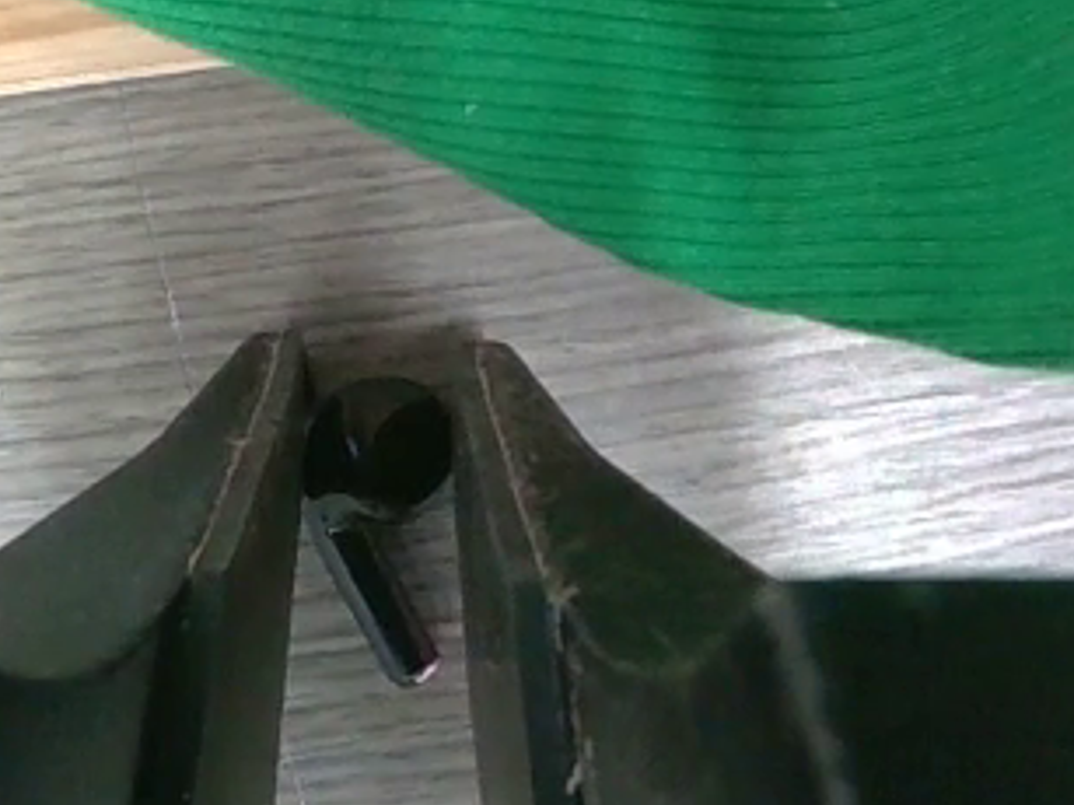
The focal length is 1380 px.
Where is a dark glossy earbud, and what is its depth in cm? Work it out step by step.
Location: (383, 442)
Edge pixels: (364, 635), (385, 381)
Size in pixels = √((385 − 364)² + (635 − 381)²) = 255 px
True size ≈ 2.7 cm
Distance = focal length × true size ÷ size in pixels = 1380 × 2.7 ÷ 255 = 14.6 cm
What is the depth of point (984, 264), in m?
0.07
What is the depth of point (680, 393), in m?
0.15
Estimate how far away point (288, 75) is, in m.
0.09
